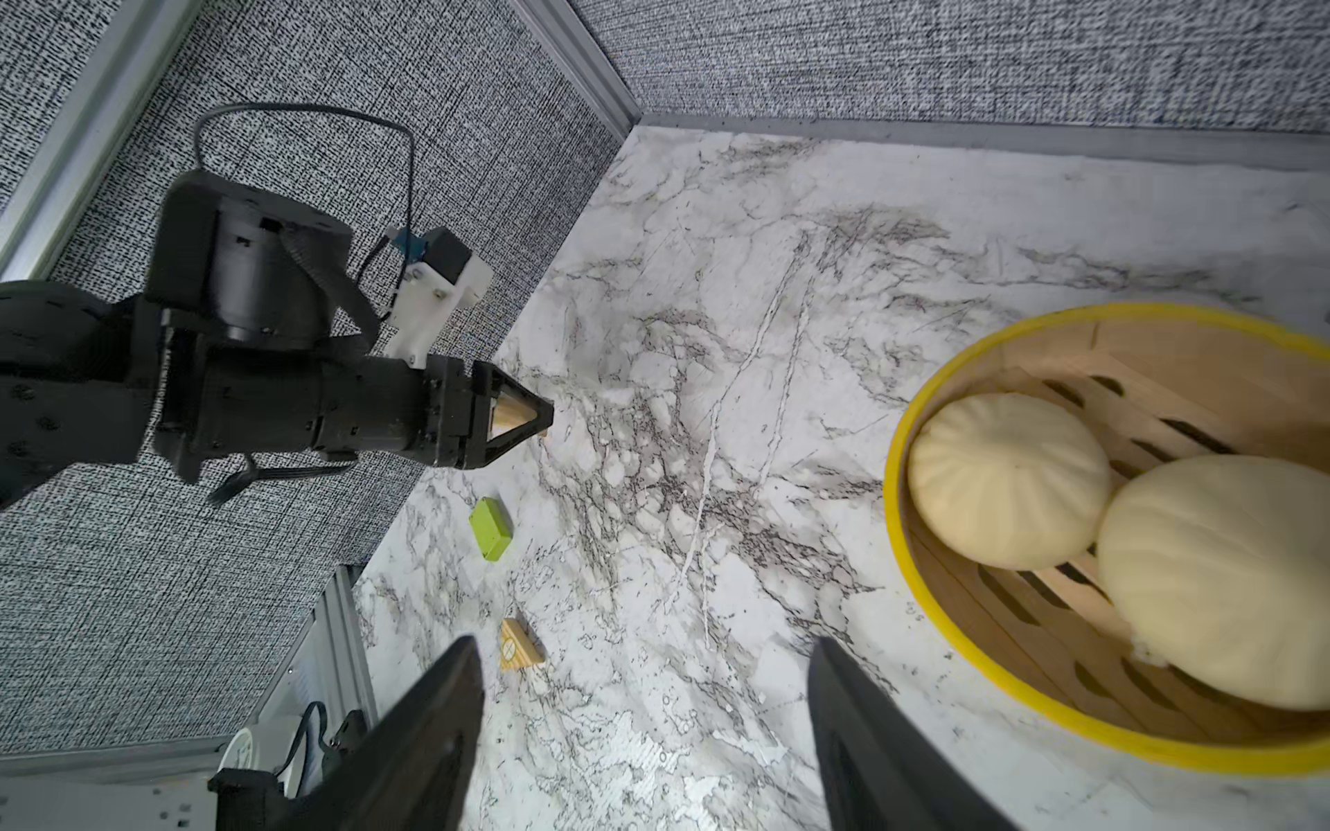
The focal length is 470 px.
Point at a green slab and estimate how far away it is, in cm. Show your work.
Pixel: (492, 532)
Opposite edges: (480, 501), (501, 554)
Span in the image = √((501 − 480)² + (554 − 501)²) = 57 px
Real span ≈ 6.1 cm
Distance from the camera = focal length × real span / span in the image = 470 × 6.1 / 57 = 50.3 cm
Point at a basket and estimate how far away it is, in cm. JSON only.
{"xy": [1184, 382], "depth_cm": 20.5}
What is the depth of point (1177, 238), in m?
0.24
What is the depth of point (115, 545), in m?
0.52
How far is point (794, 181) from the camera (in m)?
0.42
